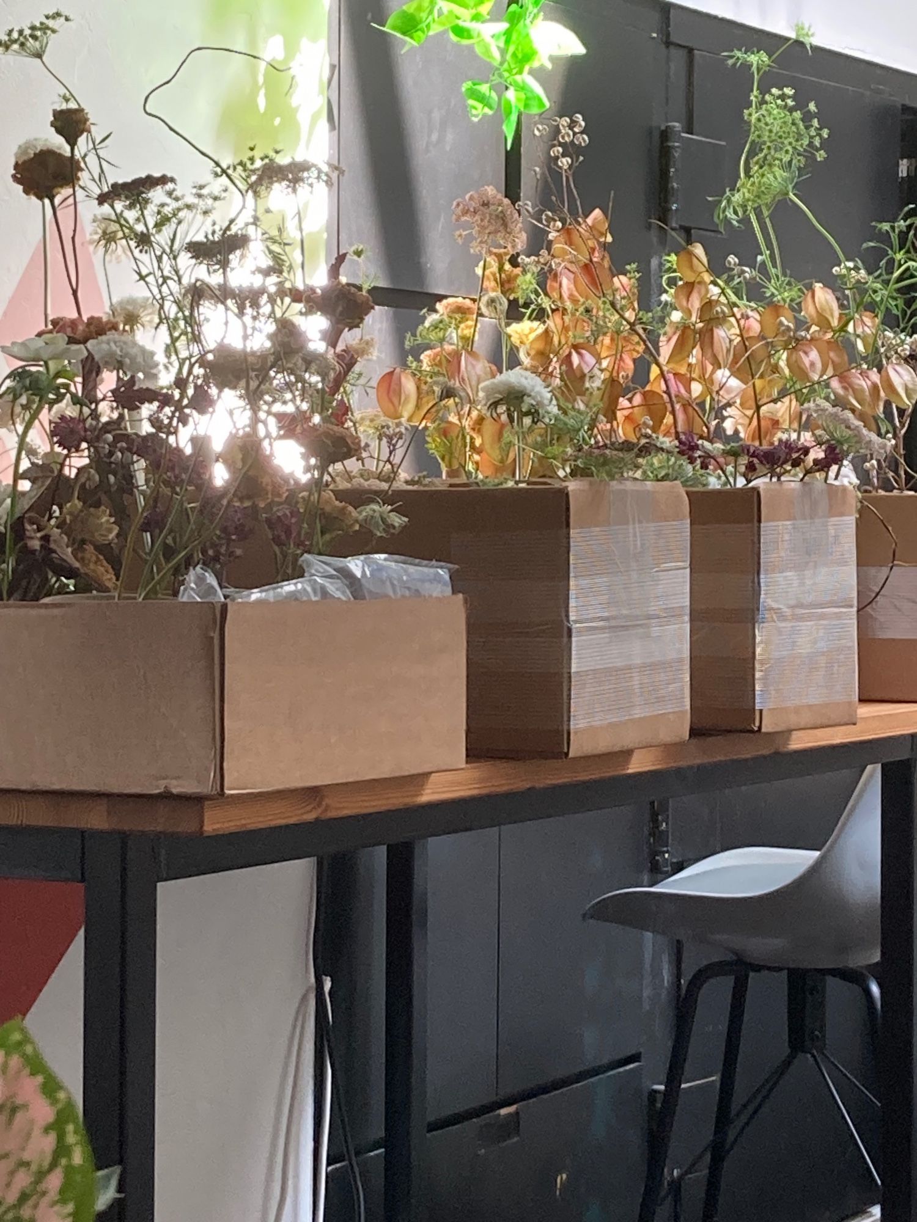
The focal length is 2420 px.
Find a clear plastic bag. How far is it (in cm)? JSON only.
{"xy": [330, 581], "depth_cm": 247.4}
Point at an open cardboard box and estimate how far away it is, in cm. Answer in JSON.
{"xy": [562, 608], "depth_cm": 271.0}
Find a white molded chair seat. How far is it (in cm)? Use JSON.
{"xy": [775, 897], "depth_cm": 358.2}
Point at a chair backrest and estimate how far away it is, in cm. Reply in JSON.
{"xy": [848, 871], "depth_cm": 356.2}
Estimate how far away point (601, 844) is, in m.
4.17
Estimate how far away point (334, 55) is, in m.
3.67
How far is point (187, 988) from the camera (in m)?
3.44
